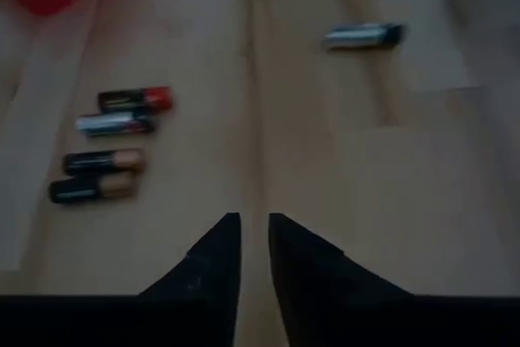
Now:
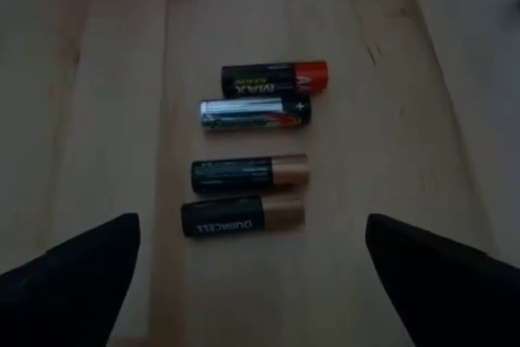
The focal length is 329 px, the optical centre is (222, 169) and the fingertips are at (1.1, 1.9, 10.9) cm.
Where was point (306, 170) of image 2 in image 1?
[136, 157]
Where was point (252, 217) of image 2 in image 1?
[94, 188]
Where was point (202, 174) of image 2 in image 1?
[69, 161]
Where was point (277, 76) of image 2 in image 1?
[136, 97]
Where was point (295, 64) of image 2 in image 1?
[146, 89]
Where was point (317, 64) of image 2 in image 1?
[161, 89]
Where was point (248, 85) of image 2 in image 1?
[115, 104]
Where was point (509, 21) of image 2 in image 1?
[315, 55]
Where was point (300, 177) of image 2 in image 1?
[134, 164]
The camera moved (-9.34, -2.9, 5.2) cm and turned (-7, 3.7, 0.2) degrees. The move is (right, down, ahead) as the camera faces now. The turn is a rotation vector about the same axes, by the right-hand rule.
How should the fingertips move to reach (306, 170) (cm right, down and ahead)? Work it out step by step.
In image 1: (136, 157)
Lens distortion: small
With the camera's turn undone = (136, 157) rotated by (7, -3.7, -0.2) degrees = (112, 116)
Disparity in x = 112 - 306 = -194 px
Pixels from centre = 112 - 222 = -110 px
Depth = (focal length · move right - pixels from centre · move ahead) / disparity = (329 · (-9.34) - (-110) · 5.2) / (-194) = (-3072.86 - (-572)) / (-194) = -2500.86 / (-194) = 12.9 cm
Right of the camera = (x - centre x) · depth / focal length = (306 - 222) · 12.9 / 329 = 3.3 cm
Down from the camera = (y - centre y) · depth / focal length = (170 - 169) · 12.9 / 329 = 0.0 cm
From the fingertips = (right, down, depth) - fingertips = (3.3, 0.0, 12.9) - (1.1, 1.9, 10.9) = (2.2, -1.9, 2.0) cm
Between the fingers? no
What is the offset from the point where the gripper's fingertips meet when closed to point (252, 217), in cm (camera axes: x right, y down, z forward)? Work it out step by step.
In image 1: (94, 188)
Lens distortion: small
With the camera's turn undone = (94, 188) rotated by (7, -3.7, -0.2) degrees = (69, 148)
Disparity in x = 69 - 252 = -183 px
Pixels from centre = 69 - 222 = -153 px
Depth = (focal length · move right - pixels from centre · move ahead) / disparity = (329 · (-9.34) - (-153) · 5.2) / (-183) = (-3072.86 - (-795.6)) / (-183) = -2277.26 / (-183) = 12.4 cm
Right of the camera = (x - centre x) · depth / focal length = (252 - 222) · 12.4 / 329 = 1.1 cm
Down from the camera = (y - centre y) · depth / focal length = (217 - 169) · 12.4 / 329 = 1.8 cm
From the fingertips = (right, down, depth) - fingertips = (1.1, 1.8, 12.4) - (1.1, 1.9, 10.9) = (0.0, -0.1, 1.5) cm
Between the fingers? maybe
